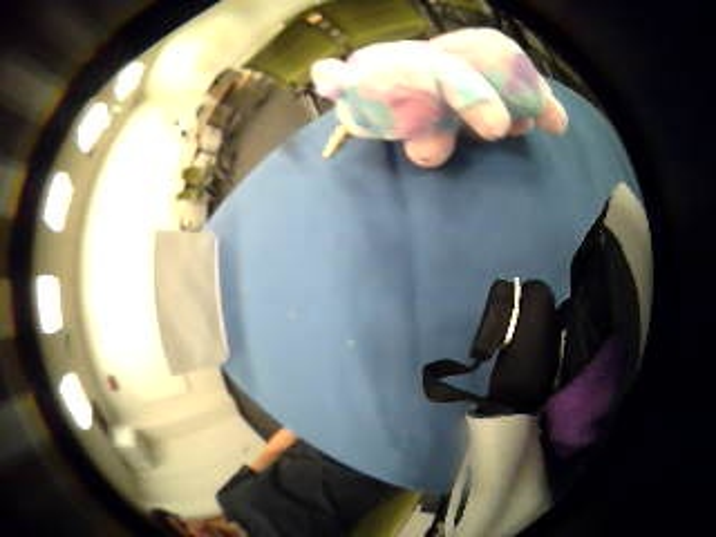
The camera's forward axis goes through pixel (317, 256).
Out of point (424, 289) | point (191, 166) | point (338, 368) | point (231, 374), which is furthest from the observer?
point (191, 166)

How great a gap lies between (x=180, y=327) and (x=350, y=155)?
0.444 metres

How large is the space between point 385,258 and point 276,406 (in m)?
0.286

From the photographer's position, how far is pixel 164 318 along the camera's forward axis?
279mm

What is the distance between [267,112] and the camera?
1.757 m

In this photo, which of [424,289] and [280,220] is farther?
[280,220]

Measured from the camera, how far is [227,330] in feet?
1.155

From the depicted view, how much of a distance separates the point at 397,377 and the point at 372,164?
0.171 meters

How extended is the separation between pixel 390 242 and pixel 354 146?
97mm

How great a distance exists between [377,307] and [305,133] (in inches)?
8.61

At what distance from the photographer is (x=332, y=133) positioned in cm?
16.2

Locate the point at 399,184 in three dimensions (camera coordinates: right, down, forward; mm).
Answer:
(60, -53, 114)

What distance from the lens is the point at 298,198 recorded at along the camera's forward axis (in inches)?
7.50

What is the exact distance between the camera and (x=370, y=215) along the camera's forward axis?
131 millimetres

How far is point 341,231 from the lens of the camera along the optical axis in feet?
0.491

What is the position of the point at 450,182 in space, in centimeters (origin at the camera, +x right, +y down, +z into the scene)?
(8.6, -4.9, 8.9)

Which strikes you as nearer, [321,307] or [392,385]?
[392,385]

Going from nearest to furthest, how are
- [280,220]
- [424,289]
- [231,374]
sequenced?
[424,289]
[280,220]
[231,374]

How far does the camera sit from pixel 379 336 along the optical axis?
122 millimetres

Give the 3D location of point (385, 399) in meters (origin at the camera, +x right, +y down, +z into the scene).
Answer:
(0.056, 0.119, 0.111)

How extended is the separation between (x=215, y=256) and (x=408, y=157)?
1.390ft

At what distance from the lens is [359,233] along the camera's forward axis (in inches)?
5.42

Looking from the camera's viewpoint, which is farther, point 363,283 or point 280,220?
point 280,220
